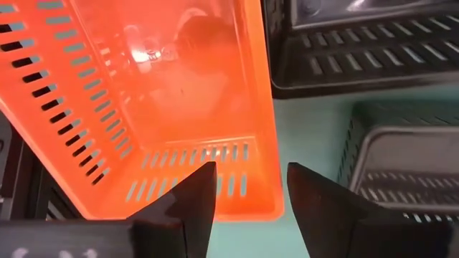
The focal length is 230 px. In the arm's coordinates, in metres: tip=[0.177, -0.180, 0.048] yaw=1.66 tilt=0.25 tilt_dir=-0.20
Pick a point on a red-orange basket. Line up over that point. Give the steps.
Red-orange basket: pixel (165, 93)
Where the gripper would land: (253, 119)
Error right in the picture ~ -0.057 m
Error up in the picture ~ 0.014 m
Picture right, in the arm's axes = (cos(yaw), sin(yaw)) = (cos(1.66), sin(1.66)) = (-0.089, 0.996)
Picture up, in the arm's axes = (-sin(yaw), cos(yaw)) = (-0.996, -0.089)
Move = error right * picture right + error up * picture up = -0.057 * (-0.089, 0.996) + 0.014 * (-0.996, -0.089) = (-0.009, -0.058) m
New position = tip + move = (0.177, -0.180) + (-0.009, -0.058) = (0.168, -0.238) m
Length of the move = sqrt((-0.009)**2 + (-0.058)**2) = 0.059 m
Lined up before moving (within 0.02 m)? 0.059 >= 0.02, so no
